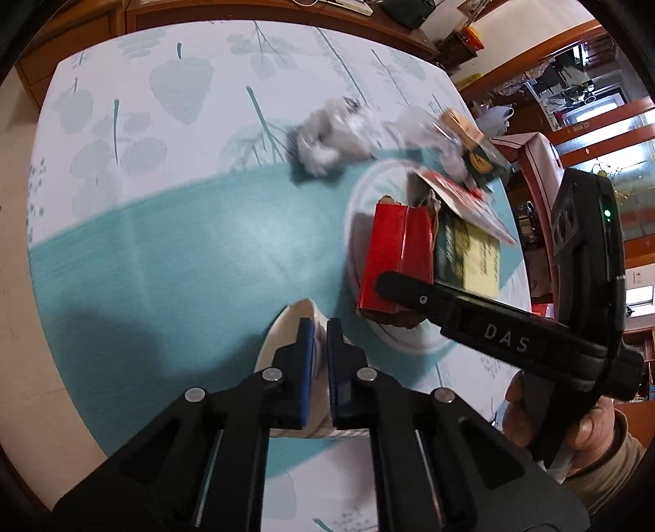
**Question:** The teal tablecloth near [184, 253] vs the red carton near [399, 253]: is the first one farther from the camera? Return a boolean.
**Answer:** False

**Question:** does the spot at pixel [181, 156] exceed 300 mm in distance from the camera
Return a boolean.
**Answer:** False

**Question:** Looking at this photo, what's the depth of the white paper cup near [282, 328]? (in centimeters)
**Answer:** Around 14.8 cm.

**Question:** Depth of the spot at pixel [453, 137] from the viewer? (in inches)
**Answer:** Roughly 9.6 in.

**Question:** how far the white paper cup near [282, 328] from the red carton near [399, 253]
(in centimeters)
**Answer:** Best guess: 9.2 cm.

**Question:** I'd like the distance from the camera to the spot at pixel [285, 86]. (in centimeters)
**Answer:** 18.8 cm or so.

